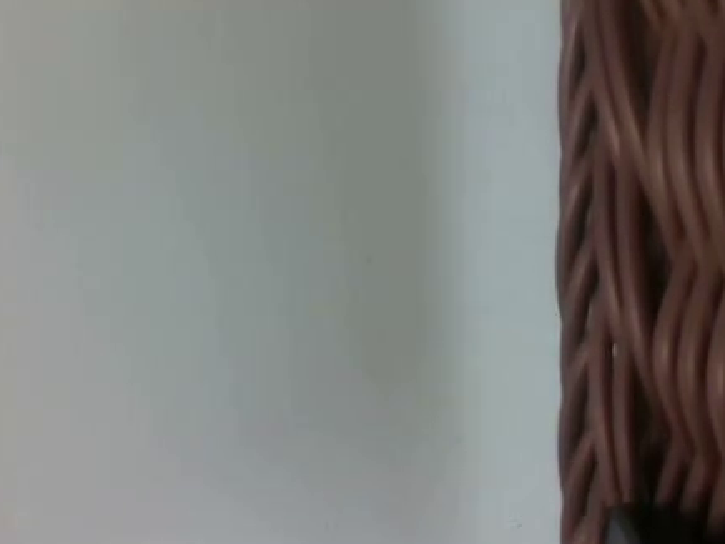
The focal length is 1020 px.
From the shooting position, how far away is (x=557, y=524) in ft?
1.17

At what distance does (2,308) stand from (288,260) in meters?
0.08

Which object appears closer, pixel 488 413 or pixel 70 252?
pixel 70 252

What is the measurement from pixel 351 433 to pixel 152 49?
125mm

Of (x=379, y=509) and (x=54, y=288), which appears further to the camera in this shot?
(x=379, y=509)

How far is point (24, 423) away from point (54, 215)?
0.05 m

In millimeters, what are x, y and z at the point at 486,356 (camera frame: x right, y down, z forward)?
(40, 28, 332)

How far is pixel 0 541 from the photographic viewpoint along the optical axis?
24.7cm

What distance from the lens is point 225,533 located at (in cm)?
28.2

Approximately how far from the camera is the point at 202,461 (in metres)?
0.28

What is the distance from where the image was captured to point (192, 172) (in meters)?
0.27

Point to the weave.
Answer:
(690, 210)

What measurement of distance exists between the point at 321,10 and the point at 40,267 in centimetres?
10.7

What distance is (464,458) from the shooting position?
33.0 centimetres

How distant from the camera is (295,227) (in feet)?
0.95

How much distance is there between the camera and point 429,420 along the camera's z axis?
32.1 cm

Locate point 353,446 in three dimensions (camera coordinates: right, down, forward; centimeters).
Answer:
(-0.3, 5.2, 30.5)

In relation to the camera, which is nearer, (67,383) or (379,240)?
(67,383)
